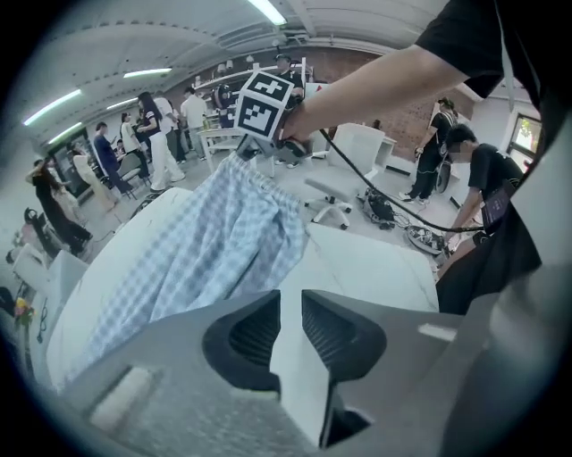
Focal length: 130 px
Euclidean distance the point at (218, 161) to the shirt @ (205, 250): 122.6 inches
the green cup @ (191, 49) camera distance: not found
